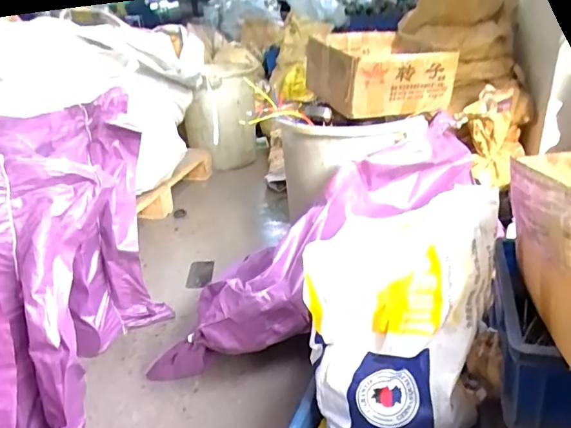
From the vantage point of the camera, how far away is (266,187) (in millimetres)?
1992

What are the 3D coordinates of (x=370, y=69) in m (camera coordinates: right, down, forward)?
(0.192, -0.325, 1.082)

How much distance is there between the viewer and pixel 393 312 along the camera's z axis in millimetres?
709

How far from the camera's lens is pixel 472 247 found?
66.2 cm

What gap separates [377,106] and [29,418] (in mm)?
953

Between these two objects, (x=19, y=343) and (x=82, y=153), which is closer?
(x=19, y=343)

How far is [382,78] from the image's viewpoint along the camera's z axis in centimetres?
110.3

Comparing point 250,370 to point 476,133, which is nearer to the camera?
point 250,370

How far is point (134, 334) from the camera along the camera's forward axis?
120.6 cm

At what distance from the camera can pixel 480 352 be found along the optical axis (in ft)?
2.56

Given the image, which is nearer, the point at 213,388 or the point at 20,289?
the point at 20,289

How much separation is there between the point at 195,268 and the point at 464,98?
3.710 ft

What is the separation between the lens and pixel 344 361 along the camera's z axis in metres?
0.75

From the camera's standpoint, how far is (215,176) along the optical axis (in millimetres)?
2300

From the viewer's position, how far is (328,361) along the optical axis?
75.4 cm

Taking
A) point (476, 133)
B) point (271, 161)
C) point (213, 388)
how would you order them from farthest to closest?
1. point (271, 161)
2. point (476, 133)
3. point (213, 388)

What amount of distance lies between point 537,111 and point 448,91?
59.6cm

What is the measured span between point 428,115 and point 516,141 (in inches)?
25.92

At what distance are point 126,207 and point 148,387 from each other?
1.323ft

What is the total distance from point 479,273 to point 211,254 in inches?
43.44

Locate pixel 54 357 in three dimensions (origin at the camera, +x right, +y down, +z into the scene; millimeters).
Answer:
(-368, 228, 765)

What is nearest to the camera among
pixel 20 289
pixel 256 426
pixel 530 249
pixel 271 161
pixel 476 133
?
pixel 530 249

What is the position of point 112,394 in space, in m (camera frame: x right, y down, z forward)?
(-0.375, 0.391, 1.043)
